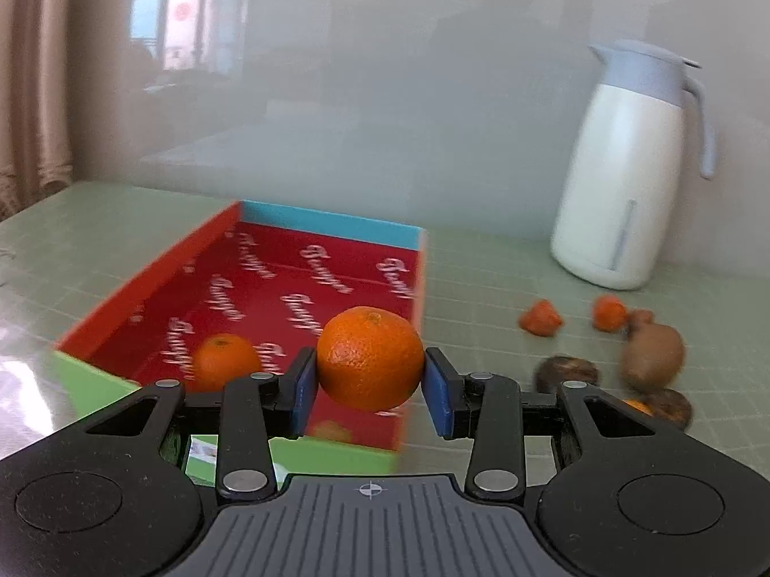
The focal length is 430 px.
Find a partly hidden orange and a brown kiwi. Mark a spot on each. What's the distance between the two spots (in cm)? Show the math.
Partly hidden orange: at (369, 350), depth ≈ 12.1 cm
Brown kiwi: at (557, 369), depth ≈ 24.5 cm
Gap in the image plane ≈ 12.6 cm
Depth gap = 24.5 - 12.1 = 12.4 cm
Distance = √(gap in the image plane² + depth gap²) = √(12.6² + 12.4²) = 17.7 cm
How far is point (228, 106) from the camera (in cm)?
52.3
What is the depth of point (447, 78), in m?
0.47
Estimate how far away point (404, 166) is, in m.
0.52
